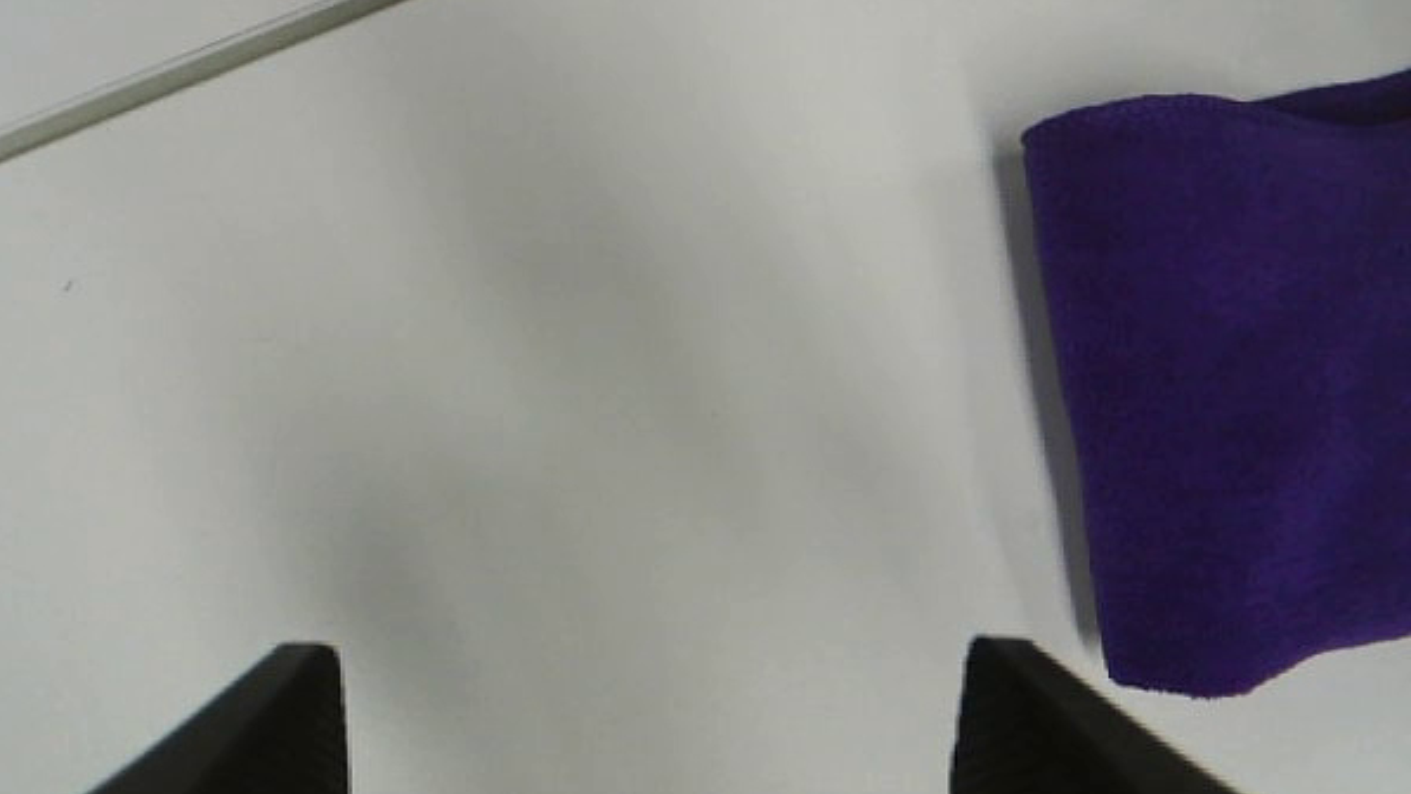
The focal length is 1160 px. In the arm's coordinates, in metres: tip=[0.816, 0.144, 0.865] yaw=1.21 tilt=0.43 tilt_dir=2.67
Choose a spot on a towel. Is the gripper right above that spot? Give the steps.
Towel: pixel (1220, 376)
Spot straight below the gripper: (601, 600)
Offset right in the picture ≈ 0.138 m
Offset up in the picture ≈ 0.053 m
Picture right, in the arm's axes = (cos(yaw), sin(yaw)) = (cos(1.21), sin(1.21)) = (0.353, 0.936)
Picture up, in the arm's axes = (-sin(yaw), cos(yaw)) = (-0.936, 0.353)
Move = offset right · picture right + offset up · picture up = 0.138 · (0.353, 0.936) + 0.053 · (-0.936, 0.353) = (-0.001, 0.148) m
Goal = tip + move = (0.816, 0.144) + (-0.001, 0.148) = (0.815, 0.292) m
Distance to move = √((-0.001)² + 0.148²) = 0.148 m
Lined up (within 0.02 m)? 0.148 ≥ 0.02, so no
